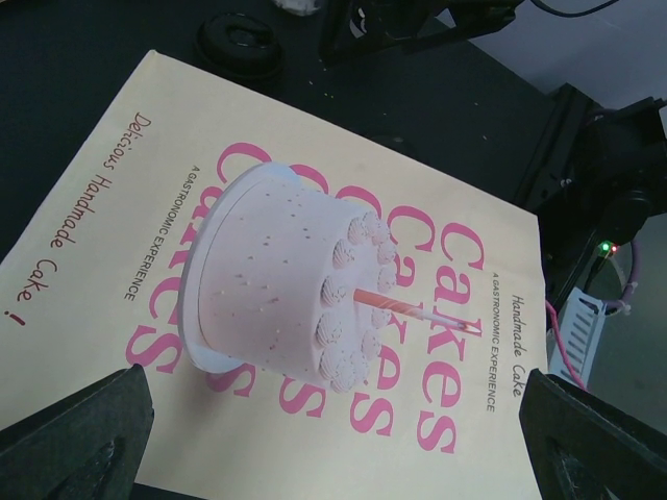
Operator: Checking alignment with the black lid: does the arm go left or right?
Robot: left
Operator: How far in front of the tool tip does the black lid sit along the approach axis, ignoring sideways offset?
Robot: 353 mm
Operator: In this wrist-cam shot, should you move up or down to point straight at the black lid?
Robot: up
